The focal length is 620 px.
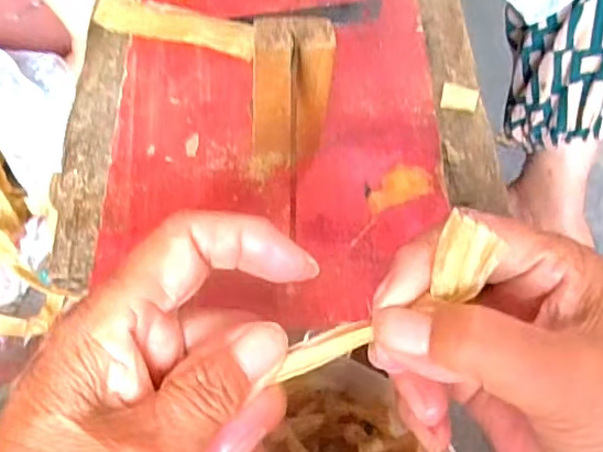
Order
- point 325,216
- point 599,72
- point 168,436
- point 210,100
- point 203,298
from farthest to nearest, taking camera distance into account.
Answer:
point 599,72 → point 210,100 → point 325,216 → point 203,298 → point 168,436

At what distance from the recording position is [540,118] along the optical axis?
72.0 centimetres

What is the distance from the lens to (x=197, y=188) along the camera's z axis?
0.305m

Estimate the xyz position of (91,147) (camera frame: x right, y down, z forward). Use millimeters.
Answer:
(-111, -41, 328)

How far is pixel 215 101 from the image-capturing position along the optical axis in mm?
333

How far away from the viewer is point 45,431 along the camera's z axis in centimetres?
16.0

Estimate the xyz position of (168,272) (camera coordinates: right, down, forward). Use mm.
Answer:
(-40, 14, 188)

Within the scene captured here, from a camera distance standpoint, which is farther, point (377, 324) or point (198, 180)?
point (198, 180)

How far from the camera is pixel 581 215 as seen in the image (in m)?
0.747

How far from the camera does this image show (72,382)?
16.6 cm

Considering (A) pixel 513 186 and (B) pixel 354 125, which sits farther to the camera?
(A) pixel 513 186

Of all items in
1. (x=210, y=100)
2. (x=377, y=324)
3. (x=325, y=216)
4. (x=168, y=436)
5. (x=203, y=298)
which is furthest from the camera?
(x=210, y=100)

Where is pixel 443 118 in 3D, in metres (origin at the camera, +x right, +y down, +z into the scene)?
(0.081, -0.061, 0.356)

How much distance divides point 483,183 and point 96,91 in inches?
8.60

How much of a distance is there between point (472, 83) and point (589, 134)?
399 mm

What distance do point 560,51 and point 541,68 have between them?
0.027m

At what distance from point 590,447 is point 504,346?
0.121 ft

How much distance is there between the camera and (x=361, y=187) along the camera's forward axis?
31.2cm

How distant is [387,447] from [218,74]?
0.292 m

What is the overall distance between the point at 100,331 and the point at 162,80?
0.199 metres

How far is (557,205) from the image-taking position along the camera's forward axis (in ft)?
2.441

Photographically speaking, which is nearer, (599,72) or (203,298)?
(203,298)

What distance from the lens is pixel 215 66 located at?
346 millimetres
